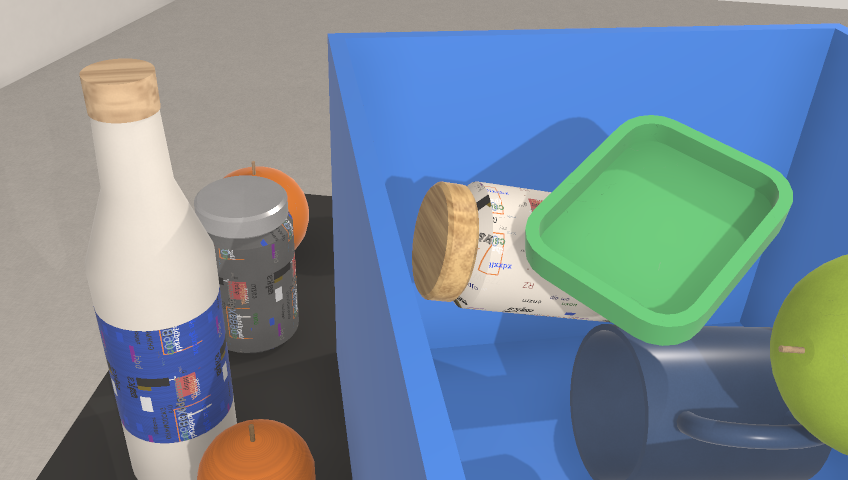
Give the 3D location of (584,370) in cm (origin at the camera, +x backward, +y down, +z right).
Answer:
(-42.5, 7.0, 8.6)

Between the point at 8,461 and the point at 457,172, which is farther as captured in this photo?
the point at 8,461

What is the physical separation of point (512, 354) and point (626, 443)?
127 millimetres

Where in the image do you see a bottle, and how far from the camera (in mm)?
(153, 282), 358 mm

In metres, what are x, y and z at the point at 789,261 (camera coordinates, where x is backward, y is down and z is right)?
(-0.513, 0.014, 0.237)

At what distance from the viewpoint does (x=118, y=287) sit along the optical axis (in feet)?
1.174

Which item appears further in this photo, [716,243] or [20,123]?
[20,123]

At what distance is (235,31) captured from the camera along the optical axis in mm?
3852

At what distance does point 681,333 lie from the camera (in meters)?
0.315

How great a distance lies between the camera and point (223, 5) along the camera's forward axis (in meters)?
4.192

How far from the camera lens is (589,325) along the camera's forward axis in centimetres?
55.2

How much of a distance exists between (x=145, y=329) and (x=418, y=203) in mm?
175

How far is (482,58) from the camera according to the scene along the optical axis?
43.0 centimetres

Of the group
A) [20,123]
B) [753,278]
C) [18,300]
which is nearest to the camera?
[753,278]

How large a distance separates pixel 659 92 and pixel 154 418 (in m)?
0.331

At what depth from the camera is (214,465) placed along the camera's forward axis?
389mm

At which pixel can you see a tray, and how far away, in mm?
(657, 227), 355 mm

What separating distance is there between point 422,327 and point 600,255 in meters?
0.155

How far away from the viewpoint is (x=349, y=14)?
414.5 cm
